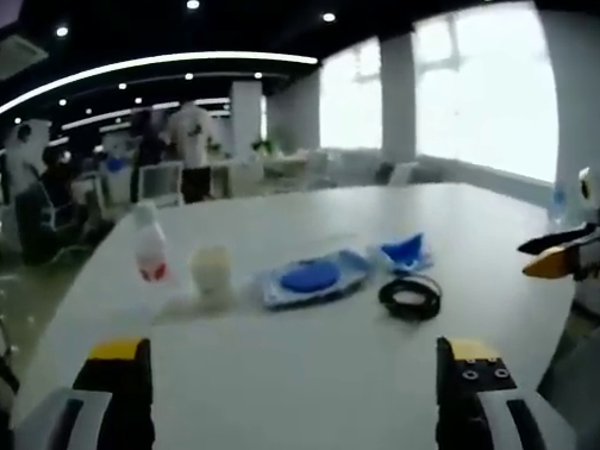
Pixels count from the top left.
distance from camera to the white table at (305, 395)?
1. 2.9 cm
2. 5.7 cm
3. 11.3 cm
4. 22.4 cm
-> 4
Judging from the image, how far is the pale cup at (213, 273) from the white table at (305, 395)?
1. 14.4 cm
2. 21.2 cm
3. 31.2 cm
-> 2
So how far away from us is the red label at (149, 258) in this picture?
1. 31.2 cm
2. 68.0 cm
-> 1
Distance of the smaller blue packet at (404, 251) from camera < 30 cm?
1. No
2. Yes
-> 1
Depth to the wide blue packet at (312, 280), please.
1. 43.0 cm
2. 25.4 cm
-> 1
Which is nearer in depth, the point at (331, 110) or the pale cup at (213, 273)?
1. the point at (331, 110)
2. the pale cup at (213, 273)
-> 2
